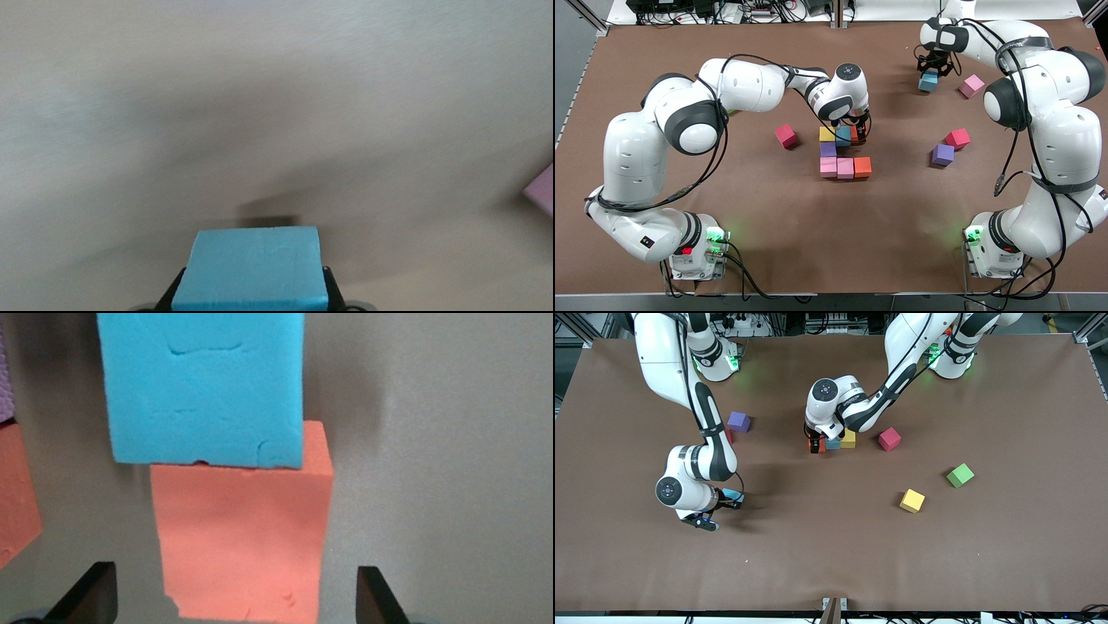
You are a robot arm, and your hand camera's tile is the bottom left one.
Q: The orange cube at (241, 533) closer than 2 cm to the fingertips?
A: no
